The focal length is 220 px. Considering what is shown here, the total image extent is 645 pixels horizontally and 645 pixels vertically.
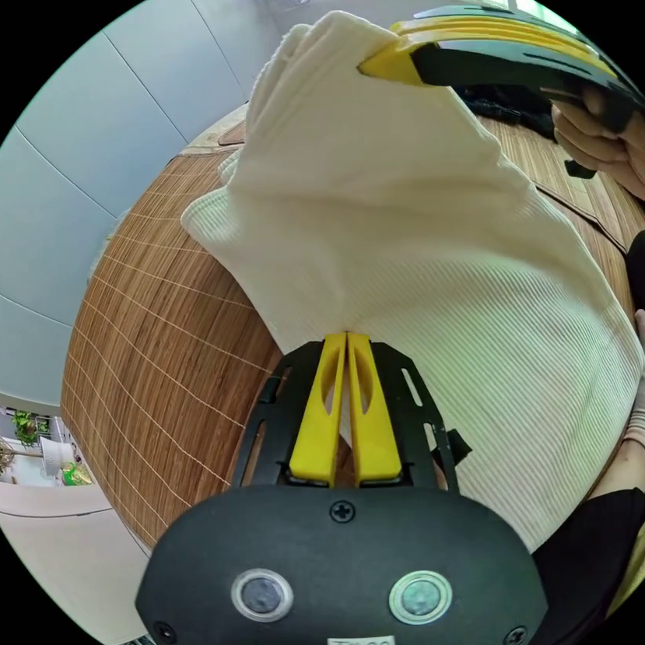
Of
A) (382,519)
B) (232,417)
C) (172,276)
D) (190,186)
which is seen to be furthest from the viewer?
(190,186)

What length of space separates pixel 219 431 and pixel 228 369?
80 millimetres

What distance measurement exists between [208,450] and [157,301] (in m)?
0.279

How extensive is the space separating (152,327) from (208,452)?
238mm

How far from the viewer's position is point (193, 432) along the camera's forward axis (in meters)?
0.248

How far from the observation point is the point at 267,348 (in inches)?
10.13

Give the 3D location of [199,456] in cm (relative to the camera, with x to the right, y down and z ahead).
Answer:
(-17.0, 17.4, 23.5)

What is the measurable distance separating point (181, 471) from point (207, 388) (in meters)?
0.136

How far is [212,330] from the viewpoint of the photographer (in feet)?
0.946

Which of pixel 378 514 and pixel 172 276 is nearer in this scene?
pixel 378 514

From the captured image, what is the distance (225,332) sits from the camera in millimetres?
281

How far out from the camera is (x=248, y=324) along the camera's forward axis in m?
0.275

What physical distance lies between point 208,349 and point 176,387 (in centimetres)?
8.2

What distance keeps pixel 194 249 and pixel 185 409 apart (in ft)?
0.898

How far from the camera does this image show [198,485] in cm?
22.2

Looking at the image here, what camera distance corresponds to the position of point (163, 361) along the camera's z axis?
0.977ft

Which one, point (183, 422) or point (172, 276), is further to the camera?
point (172, 276)

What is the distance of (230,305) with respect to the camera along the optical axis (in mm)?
292

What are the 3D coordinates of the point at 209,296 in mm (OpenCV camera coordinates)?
(-171, -42, 310)

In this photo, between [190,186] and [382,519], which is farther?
[190,186]

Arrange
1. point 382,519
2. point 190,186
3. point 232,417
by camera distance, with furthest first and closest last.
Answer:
point 190,186
point 232,417
point 382,519

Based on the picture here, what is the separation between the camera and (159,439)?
0.258 metres

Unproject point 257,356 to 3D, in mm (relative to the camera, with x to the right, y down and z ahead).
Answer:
(-78, 40, 257)
